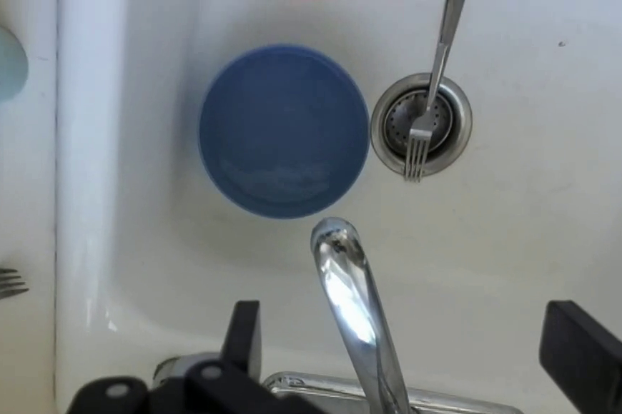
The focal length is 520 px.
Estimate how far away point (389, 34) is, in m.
0.55
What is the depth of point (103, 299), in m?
0.45
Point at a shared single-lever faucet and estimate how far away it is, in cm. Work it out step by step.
Location: (347, 279)
Endpoints: (341, 334), (385, 319)
Size in the image = √((385 - 341)² + (334 - 319)²) = 46 px
True size ≈ 2.8 cm
Distance = focal length · true size / size in the image = 520 · 2.8 / 46 = 31.7 cm
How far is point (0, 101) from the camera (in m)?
0.36
